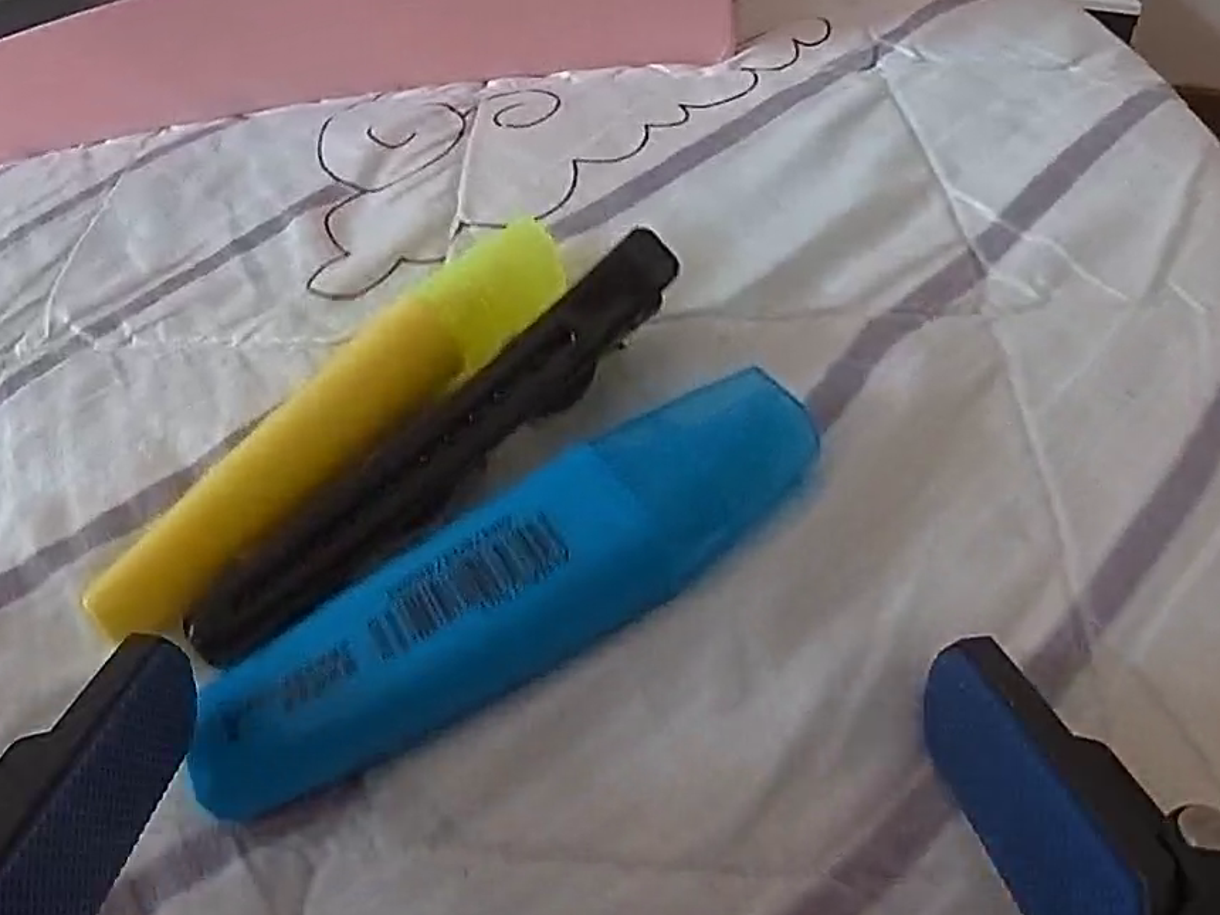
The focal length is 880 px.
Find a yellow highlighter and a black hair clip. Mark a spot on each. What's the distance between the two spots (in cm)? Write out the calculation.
Yellow highlighter: pixel (342, 434), depth ≈ 13.5 cm
Black hair clip: pixel (458, 448), depth ≈ 13.2 cm
Difference in the image plane ≈ 1.9 cm
Depth difference = 13.5 - 13.2 = 0.3 cm
Distance = sqrt(difference in the image plane^2 + depth difference^2) = sqrt(1.9^2 + 0.3^2) = 1.9 cm
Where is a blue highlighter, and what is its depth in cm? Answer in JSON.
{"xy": [512, 590], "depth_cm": 11.3}
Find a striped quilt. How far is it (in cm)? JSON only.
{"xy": [854, 305], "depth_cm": 15.4}
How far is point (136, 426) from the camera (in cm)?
16.4
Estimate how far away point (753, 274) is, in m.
0.163
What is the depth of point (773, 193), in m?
0.179
